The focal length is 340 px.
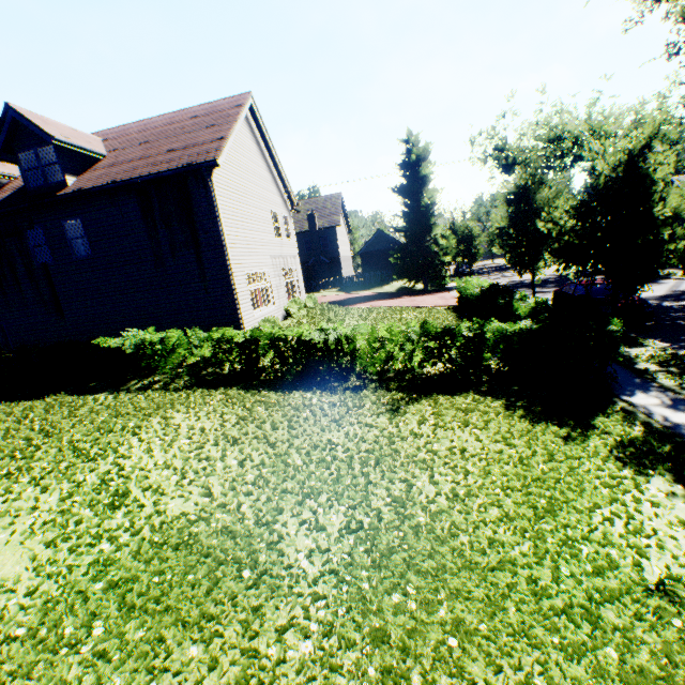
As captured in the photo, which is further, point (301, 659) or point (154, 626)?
point (154, 626)

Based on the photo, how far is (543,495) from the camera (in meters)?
4.99

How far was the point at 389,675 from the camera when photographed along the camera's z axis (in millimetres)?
2883

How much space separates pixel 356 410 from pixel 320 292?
102ft

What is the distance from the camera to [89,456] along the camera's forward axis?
21.3 feet

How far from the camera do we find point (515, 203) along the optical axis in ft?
55.4

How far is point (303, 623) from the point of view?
3.35 m

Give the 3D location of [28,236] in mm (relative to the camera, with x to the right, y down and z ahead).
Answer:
(-13729, -4654, 14969)

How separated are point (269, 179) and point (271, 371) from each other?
13627 millimetres

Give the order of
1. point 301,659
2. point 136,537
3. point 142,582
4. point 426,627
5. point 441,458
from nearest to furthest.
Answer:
point 301,659 → point 426,627 → point 142,582 → point 136,537 → point 441,458

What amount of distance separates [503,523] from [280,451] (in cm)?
372

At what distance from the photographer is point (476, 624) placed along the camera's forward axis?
325cm

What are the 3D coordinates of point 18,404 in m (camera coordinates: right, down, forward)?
(-9.04, 1.72, 9.56)

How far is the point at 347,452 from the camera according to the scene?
6.22 metres

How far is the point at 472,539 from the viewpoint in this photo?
427 cm

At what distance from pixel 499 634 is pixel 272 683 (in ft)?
6.91

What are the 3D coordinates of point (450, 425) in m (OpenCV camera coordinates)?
(2.24, 1.73, 7.14)

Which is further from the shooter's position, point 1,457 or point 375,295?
point 375,295

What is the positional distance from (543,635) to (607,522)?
2126 mm

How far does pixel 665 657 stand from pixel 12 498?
27.7 feet

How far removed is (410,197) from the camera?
32.1 meters

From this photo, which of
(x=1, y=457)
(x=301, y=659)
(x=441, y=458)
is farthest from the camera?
(x=1, y=457)

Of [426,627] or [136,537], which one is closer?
[426,627]
